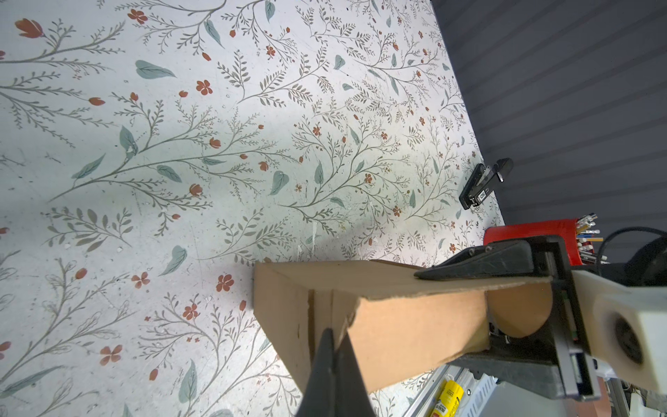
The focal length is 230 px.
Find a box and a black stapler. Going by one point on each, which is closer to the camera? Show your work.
Box: at (413, 323), depth ≈ 13.1 cm
Black stapler: at (487, 177), depth ≈ 51.7 cm
Comparison: 13.1 < 51.7
Closer to the camera: box
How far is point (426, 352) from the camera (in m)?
0.14
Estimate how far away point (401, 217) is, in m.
0.40
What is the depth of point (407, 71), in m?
0.48
